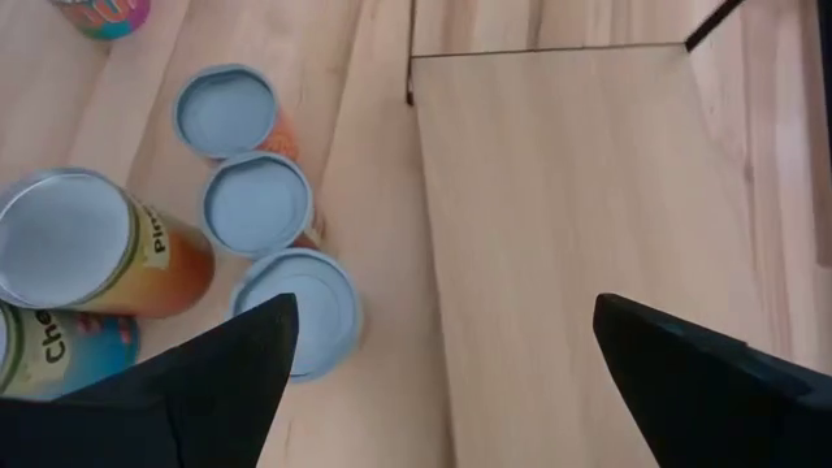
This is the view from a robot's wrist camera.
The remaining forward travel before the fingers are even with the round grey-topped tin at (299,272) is 9.8 cm.
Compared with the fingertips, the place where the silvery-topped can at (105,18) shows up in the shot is higher.
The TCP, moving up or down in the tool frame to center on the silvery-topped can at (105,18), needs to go 9.8 cm up.
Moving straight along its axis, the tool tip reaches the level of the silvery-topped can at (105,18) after 25.1 cm.
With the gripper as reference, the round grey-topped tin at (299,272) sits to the left.
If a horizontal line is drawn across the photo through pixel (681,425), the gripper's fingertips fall above it.
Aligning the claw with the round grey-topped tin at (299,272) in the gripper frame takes 6.8 cm left and 3.6 cm down.
